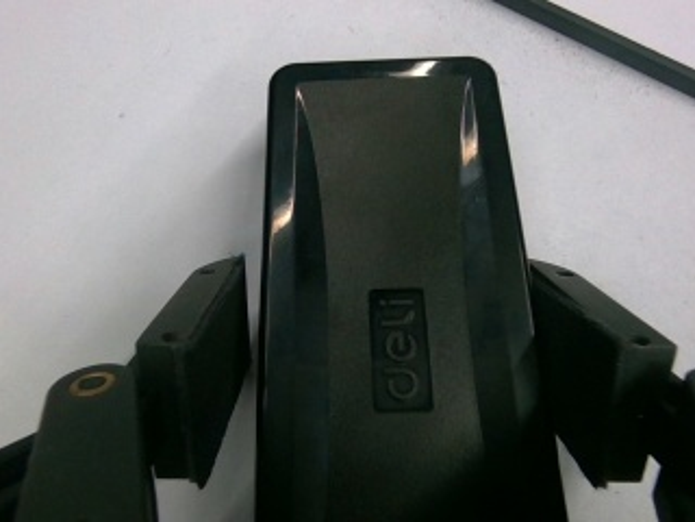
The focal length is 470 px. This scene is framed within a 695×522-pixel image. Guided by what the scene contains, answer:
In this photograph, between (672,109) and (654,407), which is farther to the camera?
(672,109)

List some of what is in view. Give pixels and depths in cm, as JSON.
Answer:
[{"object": "black eraser block", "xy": [398, 294], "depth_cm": 8.0}]

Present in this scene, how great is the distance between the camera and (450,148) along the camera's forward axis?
0.087 m

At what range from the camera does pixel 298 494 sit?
2.77 inches

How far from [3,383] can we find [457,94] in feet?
0.407

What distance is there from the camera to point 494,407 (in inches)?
2.92

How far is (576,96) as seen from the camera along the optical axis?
0.436ft

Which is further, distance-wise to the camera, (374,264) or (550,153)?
(550,153)

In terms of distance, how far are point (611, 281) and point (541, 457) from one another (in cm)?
6.1

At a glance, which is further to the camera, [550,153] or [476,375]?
[550,153]

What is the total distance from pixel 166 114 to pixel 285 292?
0.275 feet

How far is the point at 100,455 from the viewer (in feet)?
0.172

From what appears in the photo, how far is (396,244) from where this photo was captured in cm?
8.2

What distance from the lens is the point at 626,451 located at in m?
0.066

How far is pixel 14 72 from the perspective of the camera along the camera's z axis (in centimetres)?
14.1

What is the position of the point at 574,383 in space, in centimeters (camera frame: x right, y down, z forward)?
(3.5, 1.9, 7.2)

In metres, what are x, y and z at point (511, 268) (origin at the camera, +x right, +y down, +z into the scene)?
(0.028, 0.001, 0.081)

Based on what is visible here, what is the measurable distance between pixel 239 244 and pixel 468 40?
90 mm
